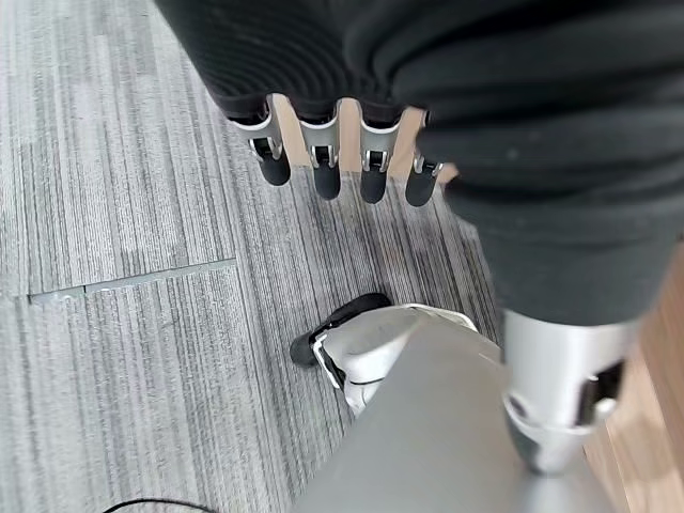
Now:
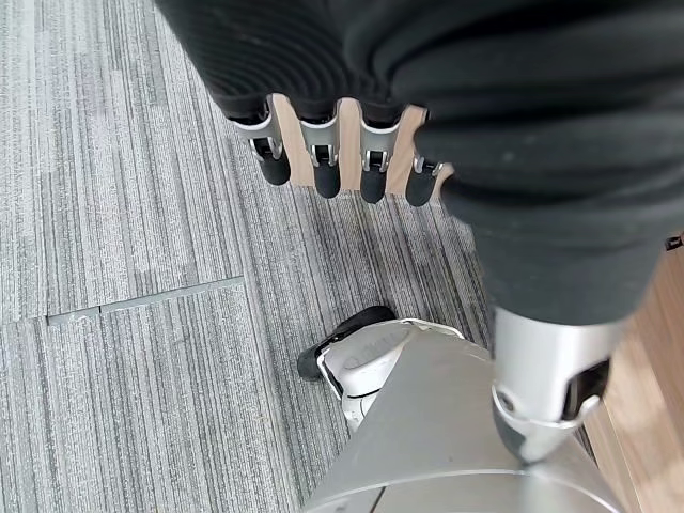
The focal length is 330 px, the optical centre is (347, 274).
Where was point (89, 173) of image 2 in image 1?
[72, 145]
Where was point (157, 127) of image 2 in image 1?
[145, 98]
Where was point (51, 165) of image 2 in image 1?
[32, 135]
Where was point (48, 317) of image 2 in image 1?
[30, 296]
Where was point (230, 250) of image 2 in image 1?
[222, 231]
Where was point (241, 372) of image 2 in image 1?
[232, 357]
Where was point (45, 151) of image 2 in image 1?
[25, 120]
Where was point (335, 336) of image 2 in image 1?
[329, 323]
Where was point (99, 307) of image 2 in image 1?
[84, 286]
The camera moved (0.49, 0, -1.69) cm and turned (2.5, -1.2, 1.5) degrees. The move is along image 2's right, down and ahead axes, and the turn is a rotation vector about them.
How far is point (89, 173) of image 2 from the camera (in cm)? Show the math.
In image 1: (72, 145)
Lens distortion: small
Without the rotation = (72, 145) rotated by (-2.5, 1.2, -1.5) degrees = (85, 170)
Shift in x = 85 − 89 = -4 px, too small to triangulate
Depth by eye ≈ 59.4 cm
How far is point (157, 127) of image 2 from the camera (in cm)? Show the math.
In image 1: (145, 98)
Lens distortion: small
Without the rotation = (145, 98) rotated by (-2.5, 1.2, -1.5) degrees = (154, 123)
Shift in y = 123 − 127 = -4 px, too small to triangulate
Depth by eye ≈ 61.9 cm
